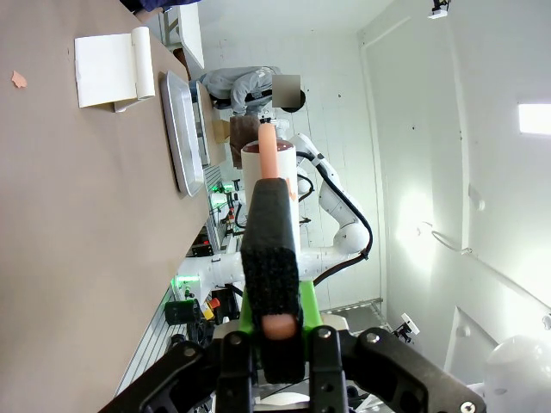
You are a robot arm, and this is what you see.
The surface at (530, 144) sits 156.7 cm from the camera.
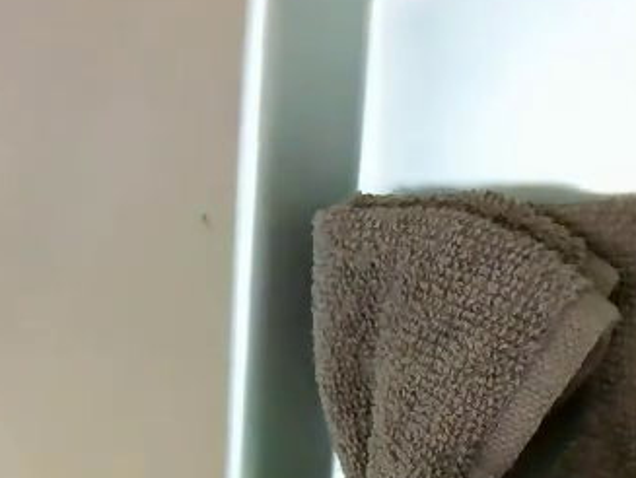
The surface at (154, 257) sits 20.4 cm from the camera.
